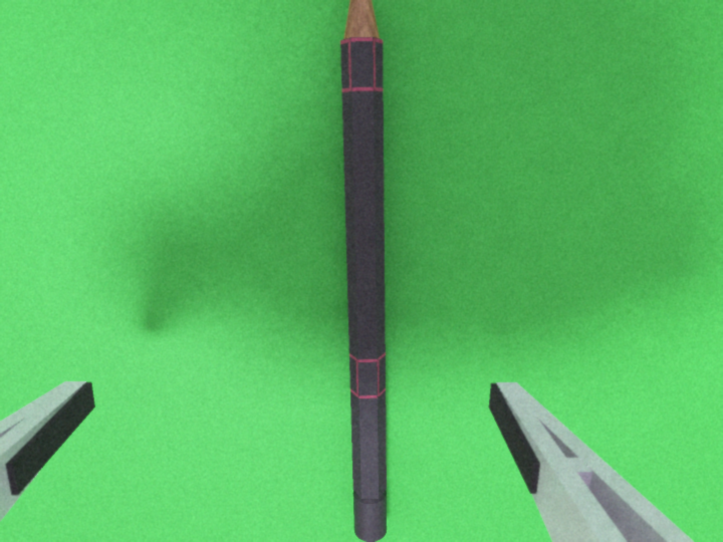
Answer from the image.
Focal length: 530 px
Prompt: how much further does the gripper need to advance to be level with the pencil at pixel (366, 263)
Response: 1.7 centimetres.

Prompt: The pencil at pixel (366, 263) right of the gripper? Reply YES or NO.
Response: YES.

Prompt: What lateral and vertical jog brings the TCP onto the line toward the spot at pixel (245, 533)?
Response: 1.7 centimetres left, 5.4 centimetres down.

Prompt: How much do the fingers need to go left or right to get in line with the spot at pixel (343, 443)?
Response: 0.9 centimetres right.

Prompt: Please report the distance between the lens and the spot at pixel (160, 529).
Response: 13.8 centimetres.

